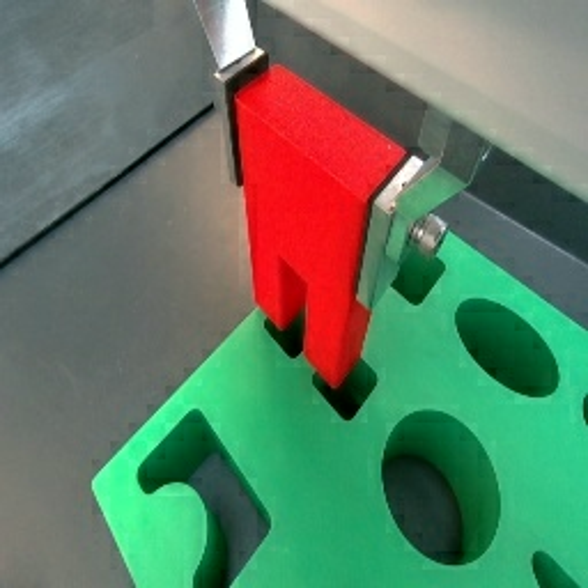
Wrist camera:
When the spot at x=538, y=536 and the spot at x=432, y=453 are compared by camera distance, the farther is the spot at x=432, y=453.
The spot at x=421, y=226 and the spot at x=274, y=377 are 4 inches apart.
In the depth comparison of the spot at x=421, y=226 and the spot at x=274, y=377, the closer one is the spot at x=421, y=226.
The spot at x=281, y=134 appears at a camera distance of 5 inches.
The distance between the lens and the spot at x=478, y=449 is 7 inches.
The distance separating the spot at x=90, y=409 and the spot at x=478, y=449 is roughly 9 inches.
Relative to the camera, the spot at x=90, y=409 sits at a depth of 10 inches.
